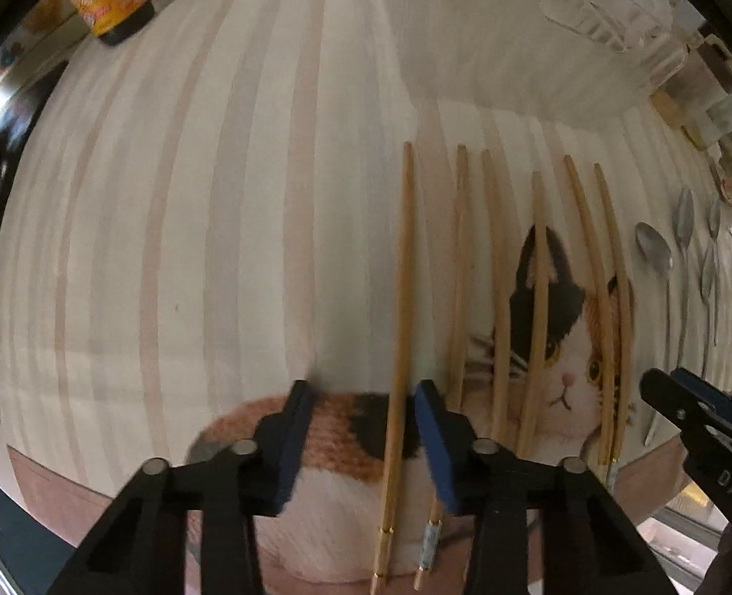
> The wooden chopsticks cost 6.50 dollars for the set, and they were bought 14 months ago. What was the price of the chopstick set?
6.50 dollars
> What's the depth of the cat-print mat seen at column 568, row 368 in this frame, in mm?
129mm
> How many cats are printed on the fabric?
There is one cat printed on it.
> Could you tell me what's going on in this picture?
A robot gripper is held over a striped cloth with a cat printed on it, where wooden chopsticks and metal spoons are laid out.
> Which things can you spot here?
Chopsticks, spoons, a cat-print cloth, a clear plastic container and black gripper fingers.
